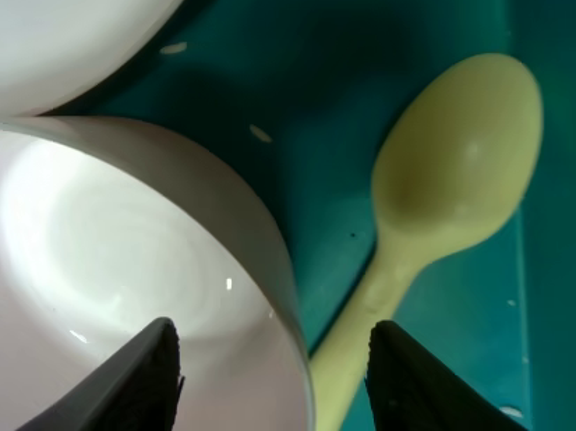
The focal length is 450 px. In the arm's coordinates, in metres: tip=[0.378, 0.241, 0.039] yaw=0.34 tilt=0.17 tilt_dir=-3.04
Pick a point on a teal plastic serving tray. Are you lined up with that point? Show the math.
Teal plastic serving tray: at (317, 95)
Where the gripper would land: (293, 253)
Error right in the picture: about 0.005 m
Error up in the picture: about 0.045 m
Picture right, in the arm's axes = (cos(yaw), sin(yaw)) = (cos(0.34), sin(0.34)) = (0.943, 0.333)
Picture up, in the arm's axes = (-sin(yaw), cos(yaw)) = (-0.333, 0.943)
Move = error right * picture right + error up * picture up = 0.005 * (0.943, 0.333) + 0.045 * (-0.333, 0.943) = (-0.010, 0.044) m
New position = tip + move = (0.378, 0.241) + (-0.010, 0.044) = (0.368, 0.285) m
Length of the move = sqrt((-0.010)^2 + 0.044^2) = 0.045 m
Lined up (within 0.02 m)? 0.045 >= 0.02, so no
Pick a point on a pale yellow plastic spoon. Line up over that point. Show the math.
Pale yellow plastic spoon: at (459, 168)
Where the gripper would land: (293, 253)
Error right in the picture: about 0.039 m
Error up in the picture: about 0.031 m
Picture right, in the arm's axes = (cos(yaw), sin(yaw)) = (cos(0.34), sin(0.34)) = (0.943, 0.333)
Picture up, in the arm's axes = (-sin(yaw), cos(yaw)) = (-0.333, 0.943)
Move = error right * picture right + error up * picture up = 0.039 * (0.943, 0.333) + 0.031 * (-0.333, 0.943) = (0.026, 0.042) m
New position = tip + move = (0.378, 0.241) + (0.026, 0.042) = (0.404, 0.283) m
Length of the move = sqrt(0.026^2 + 0.042^2) = 0.049 m
Already lined up (within 0.02 m)? 0.049 >= 0.02, so no
